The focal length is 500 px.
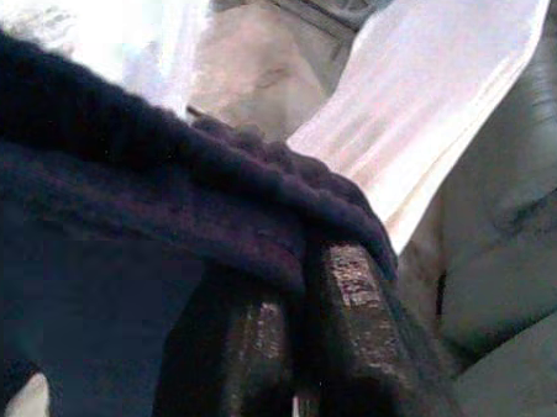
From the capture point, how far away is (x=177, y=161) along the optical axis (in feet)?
0.236

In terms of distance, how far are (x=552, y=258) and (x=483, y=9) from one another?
534 millimetres

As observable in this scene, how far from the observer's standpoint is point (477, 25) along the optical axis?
0.498 metres

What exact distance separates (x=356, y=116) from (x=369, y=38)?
0.156 metres

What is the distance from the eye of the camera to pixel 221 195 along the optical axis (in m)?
0.073

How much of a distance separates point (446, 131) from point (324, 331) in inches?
17.62

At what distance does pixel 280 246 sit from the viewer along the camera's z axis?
0.234ft

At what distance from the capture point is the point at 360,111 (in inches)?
24.49

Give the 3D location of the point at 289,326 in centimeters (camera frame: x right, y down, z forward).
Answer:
(0.1, 1.6, 6.7)

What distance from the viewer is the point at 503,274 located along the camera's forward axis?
3.104ft

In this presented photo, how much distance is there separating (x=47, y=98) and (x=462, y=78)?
0.478 m

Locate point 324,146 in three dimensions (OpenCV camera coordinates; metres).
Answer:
(0.057, -0.080, 0.650)

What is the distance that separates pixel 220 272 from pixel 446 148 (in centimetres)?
44.3

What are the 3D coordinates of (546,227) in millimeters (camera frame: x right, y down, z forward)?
(469, 34, 913)

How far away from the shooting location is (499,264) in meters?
0.968

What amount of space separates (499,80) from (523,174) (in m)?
0.573

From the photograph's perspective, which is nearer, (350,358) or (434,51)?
(350,358)

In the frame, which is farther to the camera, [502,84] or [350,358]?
[502,84]

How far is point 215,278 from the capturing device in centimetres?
6.7

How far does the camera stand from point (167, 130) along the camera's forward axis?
2.73 inches

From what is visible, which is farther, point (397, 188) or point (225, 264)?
point (397, 188)
